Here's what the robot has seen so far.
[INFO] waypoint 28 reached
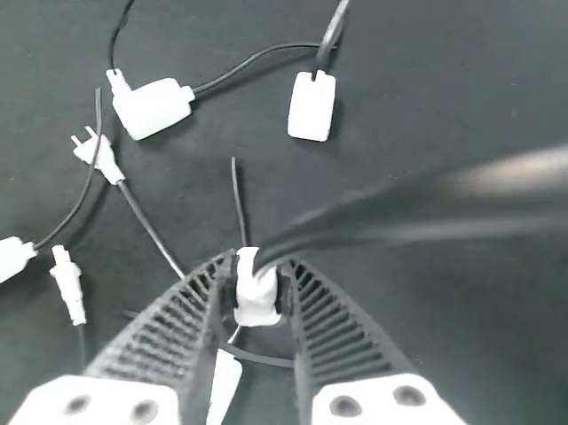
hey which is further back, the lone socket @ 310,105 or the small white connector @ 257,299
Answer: The lone socket.
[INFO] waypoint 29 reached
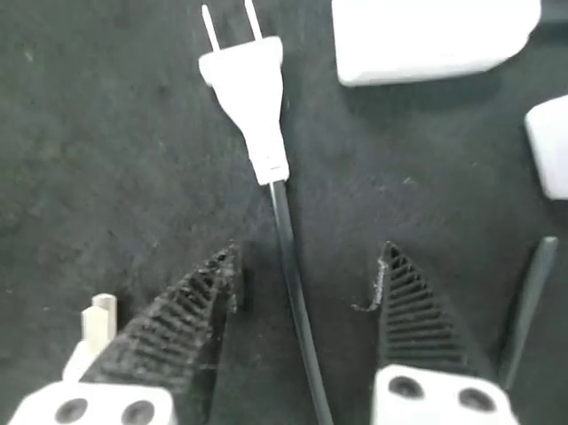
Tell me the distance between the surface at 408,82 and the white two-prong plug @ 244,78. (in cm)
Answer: Around 5.1 cm.
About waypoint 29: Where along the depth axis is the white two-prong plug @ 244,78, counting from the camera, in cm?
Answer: Around 11.6 cm.
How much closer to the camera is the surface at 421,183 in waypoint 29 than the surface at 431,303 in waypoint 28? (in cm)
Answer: 13.4 cm.
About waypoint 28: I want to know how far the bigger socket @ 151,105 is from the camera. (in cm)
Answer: Around 29.4 cm.
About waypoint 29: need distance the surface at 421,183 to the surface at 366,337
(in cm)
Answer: Around 5.2 cm.
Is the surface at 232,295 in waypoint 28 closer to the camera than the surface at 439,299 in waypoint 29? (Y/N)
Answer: N.
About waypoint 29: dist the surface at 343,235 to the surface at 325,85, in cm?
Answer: Around 4.7 cm.
